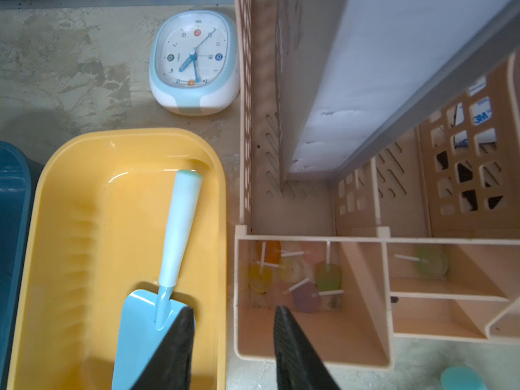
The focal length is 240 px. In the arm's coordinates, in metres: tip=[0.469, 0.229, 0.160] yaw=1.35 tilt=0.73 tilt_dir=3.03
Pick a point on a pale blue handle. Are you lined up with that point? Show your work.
Pale blue handle: at (189, 180)
Where the gripper would land if lowered straight down: (242, 306)
Error right in the picture ≈ -0.052 m
Error up in the picture ≈ 0.091 m
Picture right, in the arm's axes = (cos(yaw), sin(yaw)) = (cos(1.35), sin(1.35)) = (0.219, 0.976)
Picture up, in the arm's axes = (-sin(yaw), cos(yaw)) = (-0.976, 0.219)
Move = error right × picture right + error up × picture up = -0.052 × (0.219, 0.976) + 0.091 × (-0.976, 0.219) = (-0.100, -0.031) m
Goal = tip + move = (0.469, 0.229) + (-0.100, -0.031) = (0.369, 0.198) m
Distance to move = √((-0.100)² + (-0.031)²) = 0.105 m
Lined up (within 0.02 m)? 0.105 ≥ 0.02, so no
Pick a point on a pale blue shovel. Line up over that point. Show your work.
Pale blue shovel: at (149, 314)
Where the gripper would land if lowered straight down: (242, 306)
Error right in the picture ≈ -0.092 m
Error up in the picture ≈ -0.022 m
Picture right, in the arm's axes = (cos(yaw), sin(yaw)) = (cos(1.35), sin(1.35)) = (0.219, 0.976)
Picture up, in the arm's axes = (-sin(yaw), cos(yaw)) = (-0.976, 0.219)
Move = error right × picture right + error up × picture up = -0.092 × (0.219, 0.976) + (-0.022) × (-0.976, 0.219) = (0.001, -0.095) m
Goal = tip + move = (0.469, 0.229) + (0.001, -0.095) = (0.470, 0.134) m
Distance to move = √(0.001² + (-0.095)²) = 0.095 m
Lined up already (within 0.02 m)? 0.095 ≥ 0.02, so no
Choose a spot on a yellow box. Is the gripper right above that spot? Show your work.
Yellow box: at (107, 180)
Where the gripper would land if lowered straight down: (242, 306)
Error right in the picture ≈ -0.152 m
Error up in the picture ≈ 0.101 m
Picture right, in the arm's axes = (cos(yaw), sin(yaw)) = (cos(1.35), sin(1.35)) = (0.219, 0.976)
Picture up, in the arm's axes = (-sin(yaw), cos(yaw)) = (-0.976, 0.219)
Move = error right × picture right + error up × picture up = -0.152 × (0.219, 0.976) + 0.101 × (-0.976, 0.219) = (-0.132, -0.126) m
Goal = tip + move = (0.469, 0.229) + (-0.132, -0.126) = (0.337, 0.103) m
Distance to move = √((-0.132)² + (-0.126)²) = 0.182 m
Lined up (within 0.02 m)? 0.182 ≥ 0.02, so no
